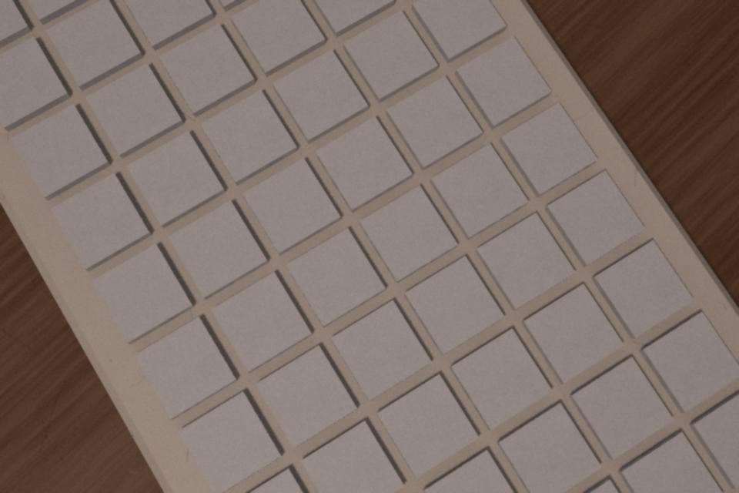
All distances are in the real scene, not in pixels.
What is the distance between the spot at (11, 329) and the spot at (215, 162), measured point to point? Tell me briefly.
Just about 6.2 centimetres.
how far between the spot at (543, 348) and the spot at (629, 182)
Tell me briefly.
My estimate is 4.4 centimetres.
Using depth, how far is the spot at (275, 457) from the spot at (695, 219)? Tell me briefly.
Roughly 11.6 centimetres.
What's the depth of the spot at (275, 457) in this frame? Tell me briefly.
The camera is 21.7 centimetres from the spot at (275, 457).
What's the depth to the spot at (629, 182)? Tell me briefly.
The depth is 23.5 centimetres.
